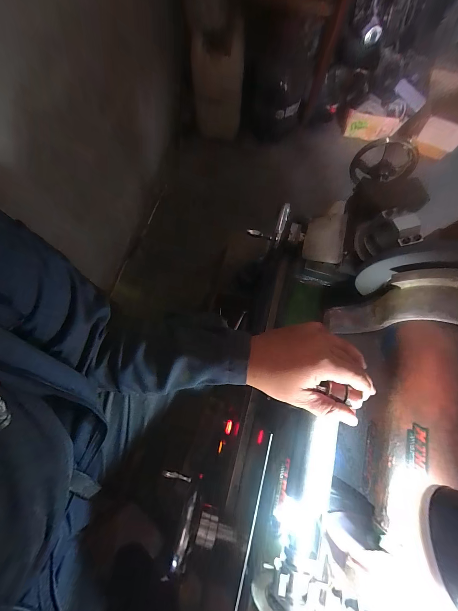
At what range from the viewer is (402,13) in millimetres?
1345

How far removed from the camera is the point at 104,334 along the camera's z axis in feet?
1.05

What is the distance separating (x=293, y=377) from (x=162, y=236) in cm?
112.5

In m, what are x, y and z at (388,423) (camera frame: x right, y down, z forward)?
(0.209, 0.154, 0.314)

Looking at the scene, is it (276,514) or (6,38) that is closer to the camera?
(276,514)

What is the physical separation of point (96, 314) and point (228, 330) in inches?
6.81

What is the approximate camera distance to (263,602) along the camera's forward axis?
24.9 centimetres

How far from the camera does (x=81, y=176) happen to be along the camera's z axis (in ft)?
3.36

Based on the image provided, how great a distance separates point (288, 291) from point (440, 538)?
475 millimetres

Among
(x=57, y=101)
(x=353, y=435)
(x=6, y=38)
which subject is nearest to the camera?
(x=353, y=435)

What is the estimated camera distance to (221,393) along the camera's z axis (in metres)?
0.82

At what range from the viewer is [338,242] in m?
0.50

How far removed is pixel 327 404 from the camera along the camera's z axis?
10.07 inches

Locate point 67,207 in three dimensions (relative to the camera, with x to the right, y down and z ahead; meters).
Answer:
(-0.706, -0.426, 1.054)

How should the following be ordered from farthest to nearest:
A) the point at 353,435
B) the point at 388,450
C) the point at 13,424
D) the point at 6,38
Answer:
1. the point at 6,38
2. the point at 353,435
3. the point at 388,450
4. the point at 13,424

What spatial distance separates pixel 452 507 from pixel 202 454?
0.71m

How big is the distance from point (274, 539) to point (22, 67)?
1.34 metres

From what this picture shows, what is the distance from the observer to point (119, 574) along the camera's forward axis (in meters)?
0.56

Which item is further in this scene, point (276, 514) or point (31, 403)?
point (276, 514)

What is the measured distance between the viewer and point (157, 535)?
64.9 cm

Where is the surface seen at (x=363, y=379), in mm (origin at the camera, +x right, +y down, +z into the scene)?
(143, 79, 255)

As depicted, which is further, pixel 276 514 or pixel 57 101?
pixel 57 101

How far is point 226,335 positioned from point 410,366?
9.68 inches
